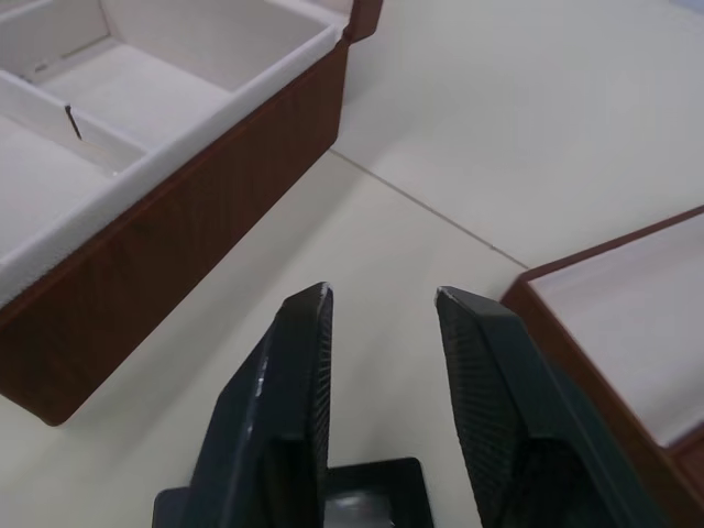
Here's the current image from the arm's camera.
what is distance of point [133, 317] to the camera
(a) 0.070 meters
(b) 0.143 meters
b
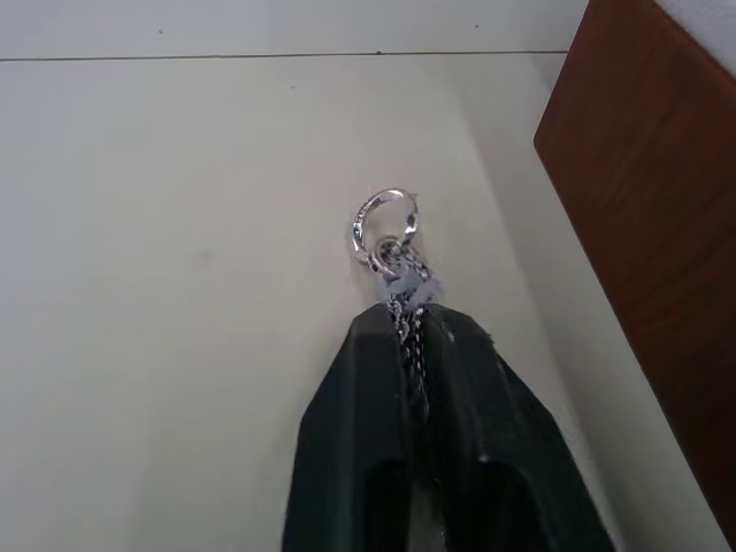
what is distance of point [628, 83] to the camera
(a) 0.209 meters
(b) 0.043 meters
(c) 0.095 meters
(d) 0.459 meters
c
